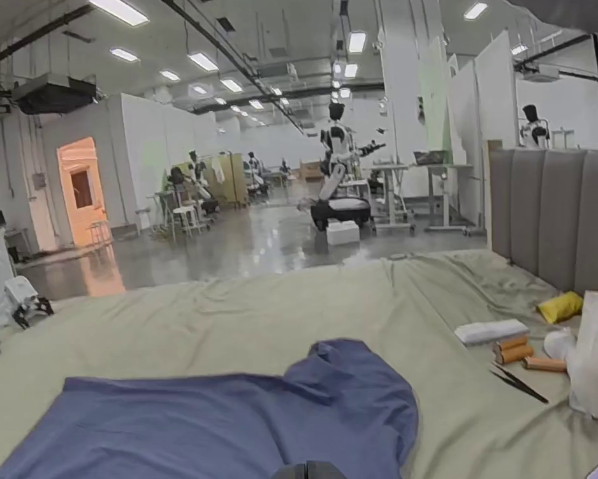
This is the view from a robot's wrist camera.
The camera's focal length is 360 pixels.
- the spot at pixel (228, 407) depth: 51cm
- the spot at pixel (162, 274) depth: 372cm
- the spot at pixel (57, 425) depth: 48cm
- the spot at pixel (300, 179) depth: 731cm
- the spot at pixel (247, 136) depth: 751cm
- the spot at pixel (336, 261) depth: 315cm
